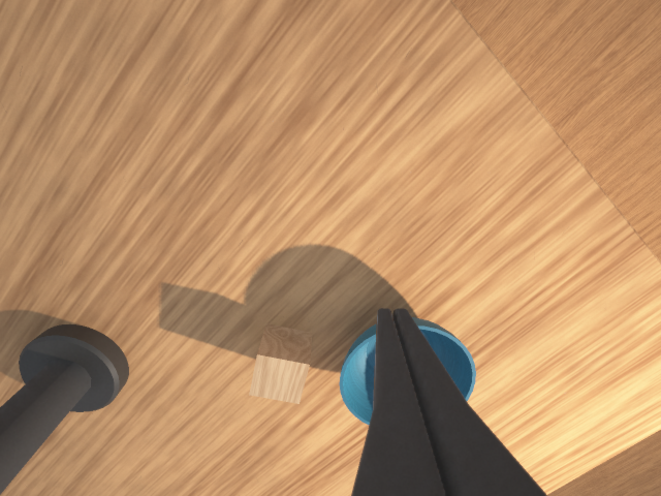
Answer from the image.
Compare the depth of the spot at pixel (545, 267) and the spot at pixel (438, 110). Which is farther? Tell me briefly. -> That would be the spot at pixel (545, 267).
What distance is the cube at (282, 364) from the camera at? Give it in centimeters. Tell me briefly. -> Close to 28.1 centimeters.
I need to know which of the spot at pixel (303, 145) and the spot at pixel (179, 358) is farther from the camera. Tell me briefly. -> It would be the spot at pixel (179, 358).
what is distance between the spot at pixel (86, 164) and the spot at pixel (303, 145)
Give it in centimeters. Tell me briefly. -> Roughly 16.8 centimeters.
How far off is the spot at pixel (86, 164) from whoever took this picture? Give it in centimeters. Tell me briefly. -> 26.4 centimeters or so.
How far do you reckon the spot at pixel (179, 358) is from the cube at (282, 364)? Give it in centimeters. Tell me briefly. -> ~12.0 centimeters
